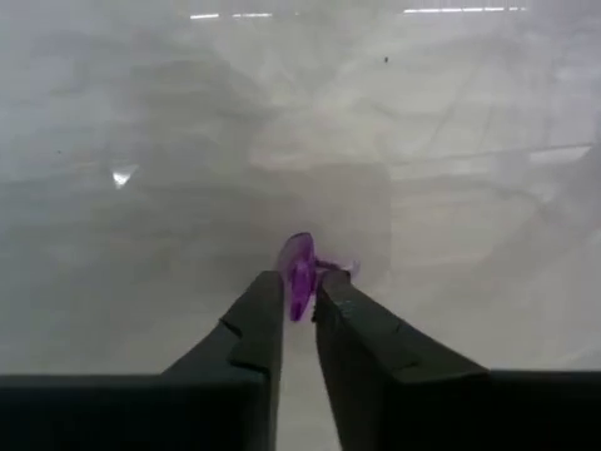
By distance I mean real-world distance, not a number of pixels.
Please determine how far apart the spot at x=170, y=268 and the spot at x=406, y=263 are. 2.5 inches or so.
Please determine how far apart the spot at x=468, y=346 and the spot at x=159, y=59 are. 4.7 inches or so.
Please determine how far apart the spot at x=293, y=248 and the spot at x=79, y=139 are. 2.2 inches or so.
